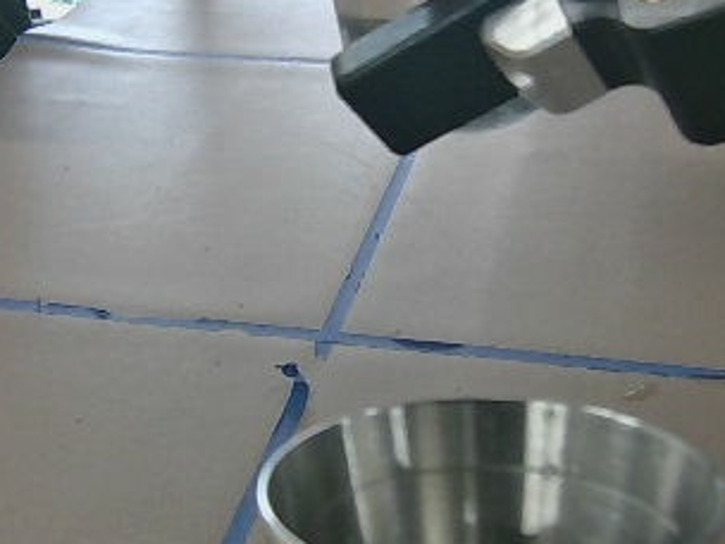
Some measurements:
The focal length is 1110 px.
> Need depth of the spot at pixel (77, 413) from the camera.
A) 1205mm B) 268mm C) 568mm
C) 568mm
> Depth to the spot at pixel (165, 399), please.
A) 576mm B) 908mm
A) 576mm
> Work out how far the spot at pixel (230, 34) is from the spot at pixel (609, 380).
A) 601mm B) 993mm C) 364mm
A) 601mm
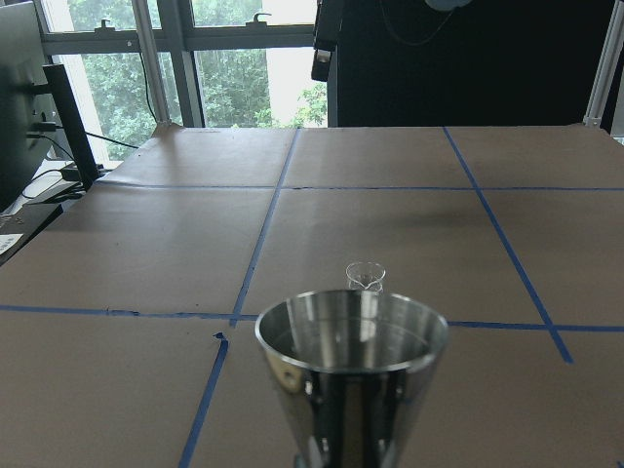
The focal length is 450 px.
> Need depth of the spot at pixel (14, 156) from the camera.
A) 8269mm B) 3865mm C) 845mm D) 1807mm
C) 845mm
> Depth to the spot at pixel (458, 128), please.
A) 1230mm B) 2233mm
A) 1230mm
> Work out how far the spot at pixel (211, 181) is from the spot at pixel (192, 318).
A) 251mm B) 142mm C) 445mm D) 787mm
C) 445mm
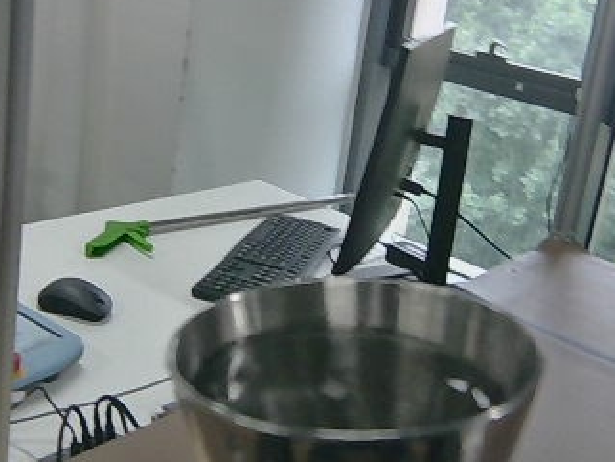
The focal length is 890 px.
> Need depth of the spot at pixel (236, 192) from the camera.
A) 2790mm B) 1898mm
B) 1898mm
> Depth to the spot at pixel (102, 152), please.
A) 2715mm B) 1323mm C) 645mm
A) 2715mm
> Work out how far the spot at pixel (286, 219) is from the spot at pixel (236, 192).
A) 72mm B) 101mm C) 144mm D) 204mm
D) 204mm
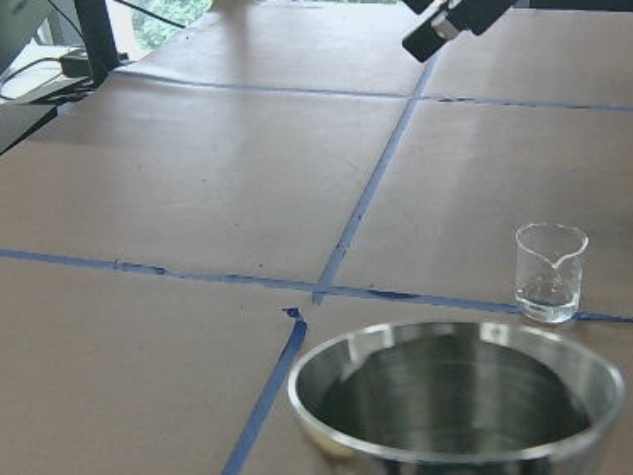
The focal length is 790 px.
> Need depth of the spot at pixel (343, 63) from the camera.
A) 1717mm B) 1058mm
B) 1058mm
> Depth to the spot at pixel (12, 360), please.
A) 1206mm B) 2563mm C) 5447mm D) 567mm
D) 567mm
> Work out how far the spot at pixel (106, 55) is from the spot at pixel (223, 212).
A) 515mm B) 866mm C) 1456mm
A) 515mm
